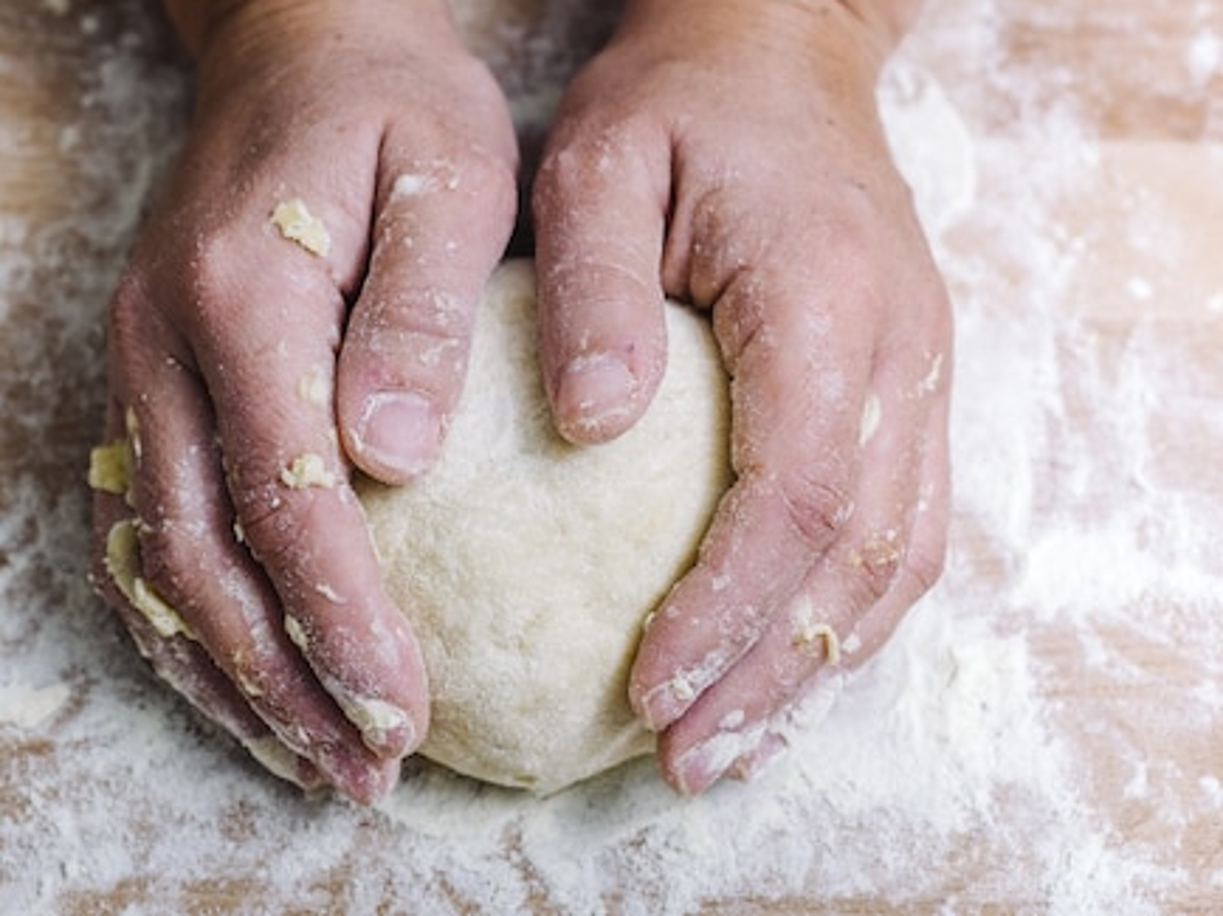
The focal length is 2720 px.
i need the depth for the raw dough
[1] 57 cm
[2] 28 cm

1

